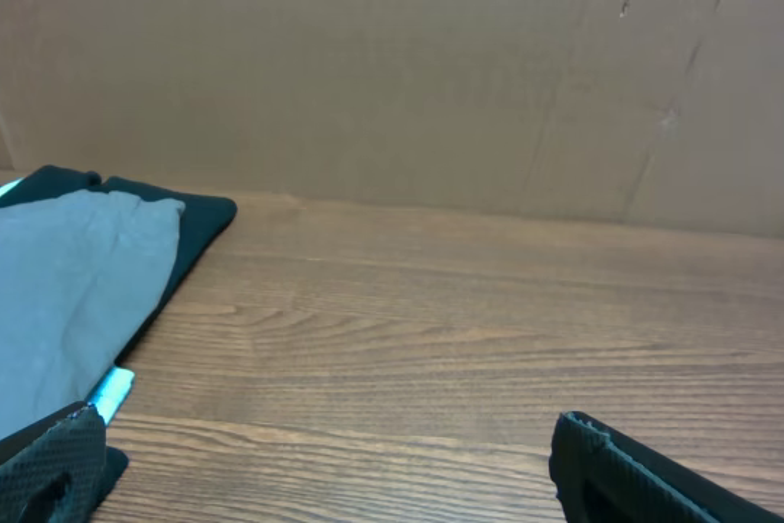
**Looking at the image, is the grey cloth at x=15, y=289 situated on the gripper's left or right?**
left

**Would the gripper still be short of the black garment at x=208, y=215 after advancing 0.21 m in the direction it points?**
yes

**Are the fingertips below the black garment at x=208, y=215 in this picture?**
yes

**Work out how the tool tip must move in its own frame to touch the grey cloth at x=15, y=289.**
0.210 m to the left, 0.081 m down and 0.200 m forward

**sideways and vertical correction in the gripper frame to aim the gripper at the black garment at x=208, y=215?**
0.132 m to the left and 0.104 m down

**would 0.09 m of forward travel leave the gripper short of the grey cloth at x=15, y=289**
yes

